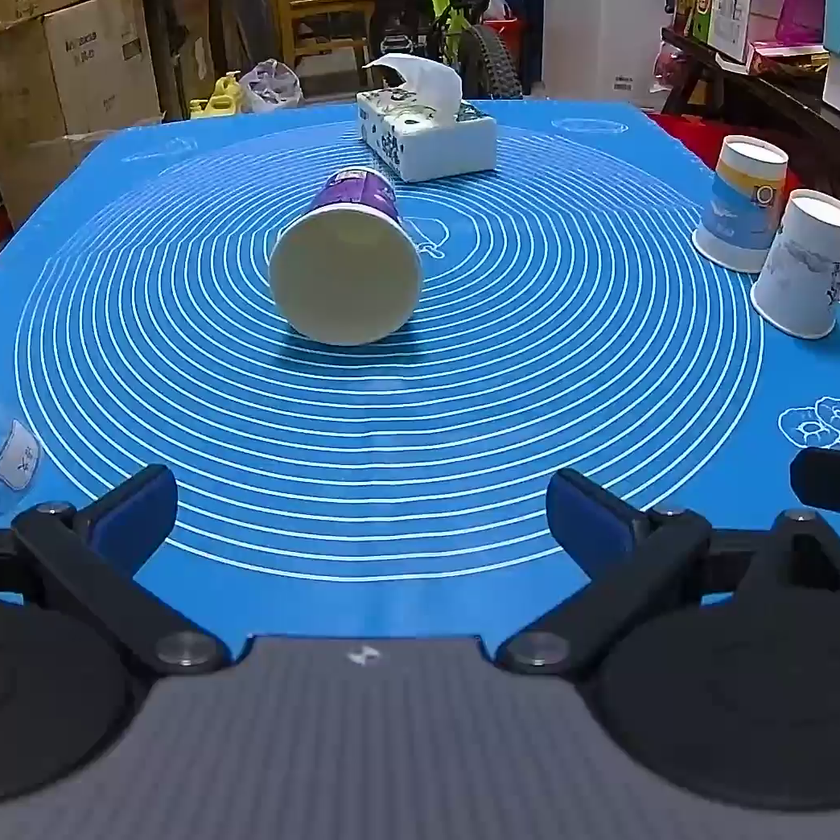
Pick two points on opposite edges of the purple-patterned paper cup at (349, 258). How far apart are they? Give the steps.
True size: about 7.8 cm
Endpoints: (271, 288), (408, 236)
Size in the image = sqrt((408 - 271)^2 + (288 - 236)^2) = 147 px
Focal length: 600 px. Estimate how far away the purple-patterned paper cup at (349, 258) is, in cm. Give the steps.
Distance from the camera = focal length * true size / size in the image = 600 * 7.8 / 147 = 31.8 cm
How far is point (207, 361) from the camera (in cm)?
33.4
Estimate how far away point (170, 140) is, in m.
0.651
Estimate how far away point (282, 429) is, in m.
0.289
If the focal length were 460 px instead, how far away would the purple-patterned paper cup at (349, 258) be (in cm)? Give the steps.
Distance from the camera = focal length * true size / size in the image = 460 * 7.8 / 147 = 24.4 cm
